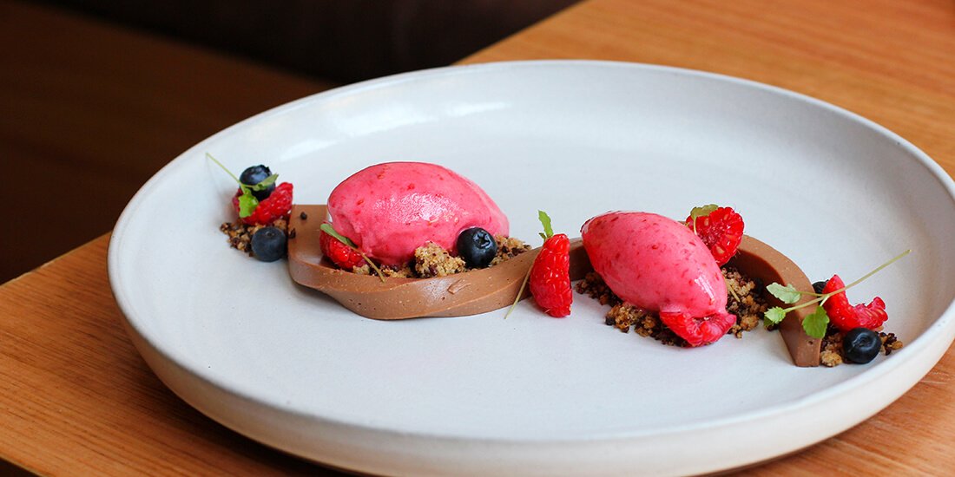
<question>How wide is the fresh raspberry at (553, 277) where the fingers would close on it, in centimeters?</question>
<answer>approx. 1.2 cm</answer>
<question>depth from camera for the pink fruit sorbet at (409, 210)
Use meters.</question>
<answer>approx. 0.521 m</answer>
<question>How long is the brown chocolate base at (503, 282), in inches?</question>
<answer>approx. 6.6 in</answer>
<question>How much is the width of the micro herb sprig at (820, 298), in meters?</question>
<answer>approx. 0.018 m</answer>
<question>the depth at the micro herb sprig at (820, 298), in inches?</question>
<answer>approx. 18.8 in</answer>
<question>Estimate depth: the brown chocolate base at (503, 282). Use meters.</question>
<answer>approx. 0.508 m</answer>
